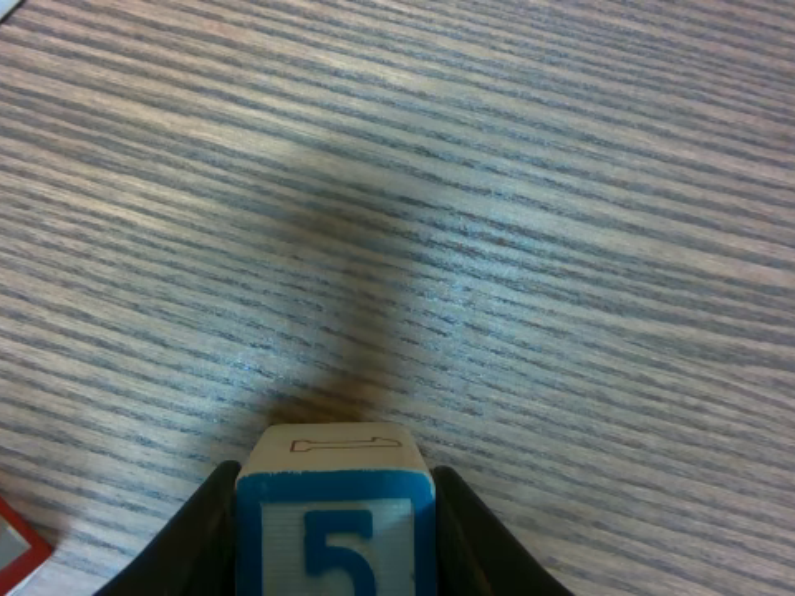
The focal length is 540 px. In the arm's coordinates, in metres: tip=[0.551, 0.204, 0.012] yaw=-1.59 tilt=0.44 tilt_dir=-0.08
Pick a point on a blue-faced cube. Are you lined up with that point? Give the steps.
Blue-faced cube: at (335, 480)
Spot straight below the gripper: (350, 492)
Offset right in the picture: about -0.003 m
Offset up in the picture: about 0.008 m
Picture right, in the arm's axes = (cos(yaw), sin(yaw)) = (cos(-1.59), sin(-1.59)) = (-0.019, -1.000)
Picture up, in the arm's axes = (-sin(yaw), cos(yaw)) = (1.000, -0.019)
Move = offset right * picture right + offset up * picture up = -0.003 * (-0.019, -1.000) + 0.008 * (1.000, -0.019) = (0.008, 0.003) m
Goal = tip + move = (0.551, 0.204) + (0.008, 0.003) = (0.559, 0.207) m
Distance to move = sqrt(0.008^2 + 0.003^2) = 0.009 m
Lined up (within 0.02 m)? 0.009 < 0.02, so yes
